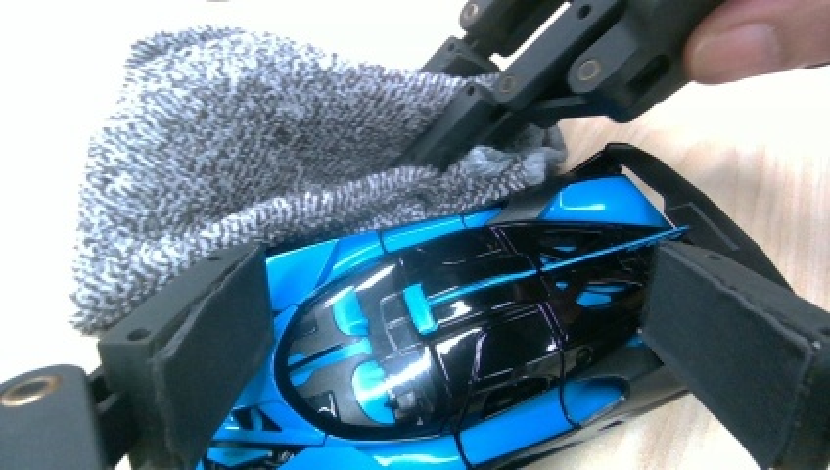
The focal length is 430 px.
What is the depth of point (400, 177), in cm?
12.2
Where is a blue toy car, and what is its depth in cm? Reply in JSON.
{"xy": [462, 357], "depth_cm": 8.8}
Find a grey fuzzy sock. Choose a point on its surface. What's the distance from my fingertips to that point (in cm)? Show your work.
Where the fingertips would meet: pixel (453, 259), depth ≈ 11.2 cm
Grey fuzzy sock: pixel (251, 140), depth ≈ 10.9 cm
Ahead = object depth - fingertip depth = 10.9 - 11.2 = -0.3 cm
Right of the fingertips ≈ -5.2 cm
Down from the fingertips ≈ -3.1 cm
Distance = sqrt(ahead^2 + right^2 + down^2) = sqrt((-0.3)^2 + (-5.2)^2 + (-3.1)^2) = 6.1 cm
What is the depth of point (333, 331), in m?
0.095
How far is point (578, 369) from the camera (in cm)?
9.1
